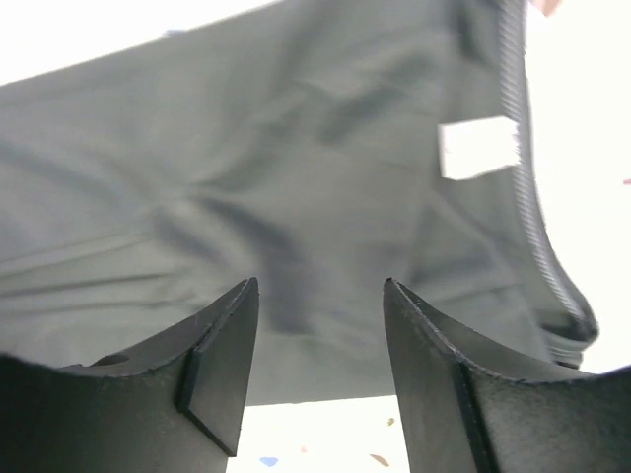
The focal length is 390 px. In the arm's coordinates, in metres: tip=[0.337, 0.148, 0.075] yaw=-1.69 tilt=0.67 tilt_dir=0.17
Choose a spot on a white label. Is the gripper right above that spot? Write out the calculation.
White label: at (480, 147)
Where the gripper would land: (346, 248)
Gap right in the image ≈ 0.063 m
Gap up in the image ≈ 0.054 m
Image right, in the arm's axes = (cos(yaw), sin(yaw)) = (cos(-1.69), sin(-1.69)) = (-0.119, -0.993)
Image up, in the arm's axes = (-sin(yaw), cos(yaw)) = (0.993, -0.119)
Move = gap right · image right + gap up · image up = 0.063 · (-0.119, -0.993) + 0.054 · (0.993, -0.119) = (0.046, -0.069) m
Goal = tip + move = (0.337, 0.148) + (0.046, -0.069) = (0.383, 0.079) m
Distance to move = √(0.046² + (-0.069)²) = 0.083 m
Lined up (within 0.02 m)? 0.083 ≥ 0.02, so no
